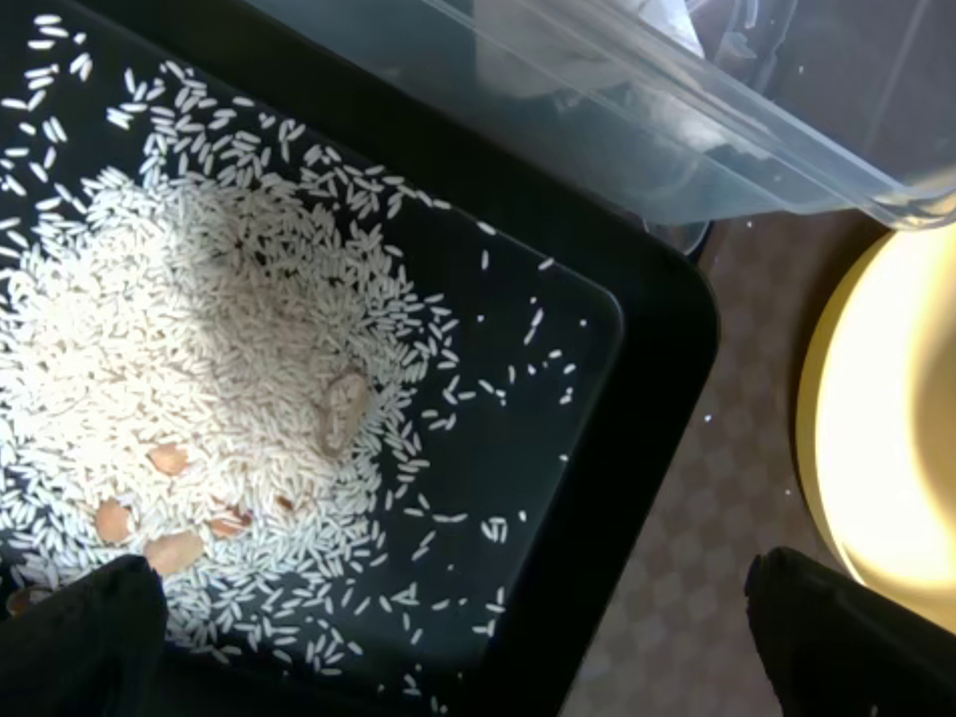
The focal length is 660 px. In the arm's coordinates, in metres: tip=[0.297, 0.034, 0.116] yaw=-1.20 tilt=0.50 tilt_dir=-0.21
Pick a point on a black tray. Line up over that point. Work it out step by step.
Black tray: at (300, 81)
Where the gripper would land: (341, 445)
Error right in the picture: about -0.015 m
Error up in the picture: about 0.109 m
Picture right, in the arm's axes = (cos(yaw), sin(yaw)) = (cos(-1.20), sin(-1.20)) = (0.362, -0.932)
Picture up, in the arm's axes = (-sin(yaw), cos(yaw)) = (0.932, 0.362)
Move = error right * picture right + error up * picture up = -0.015 * (0.362, -0.932) + 0.109 * (0.932, 0.362) = (0.096, 0.053) m
New position = tip + move = (0.297, 0.034) + (0.096, 0.053) = (0.393, 0.087) m
Distance to move = sqrt(0.096^2 + 0.053^2) = 0.110 m
Lined up to begin with (within 0.02 m)? 0.110 >= 0.02, so no
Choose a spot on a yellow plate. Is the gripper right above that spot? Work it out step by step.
Yellow plate: at (952, 324)
Where the gripper would land: (341, 445)
Error right in the picture: about 0.254 m
Error up in the picture: about 0.042 m
Picture right, in the arm's axes = (cos(yaw), sin(yaw)) = (cos(-1.20), sin(-1.20)) = (0.362, -0.932)
Picture up, in the arm's axes = (-sin(yaw), cos(yaw)) = (0.932, 0.362)
Move = error right * picture right + error up * picture up = 0.254 * (0.362, -0.932) + 0.042 * (0.932, 0.362) = (0.131, -0.222) m
New position = tip + move = (0.297, 0.034) + (0.131, -0.222) = (0.428, -0.188) m
Distance to move = sqrt(0.131^2 + (-0.222)^2) = 0.258 m
Lined up (within 0.02 m)? 0.258 >= 0.02, so no
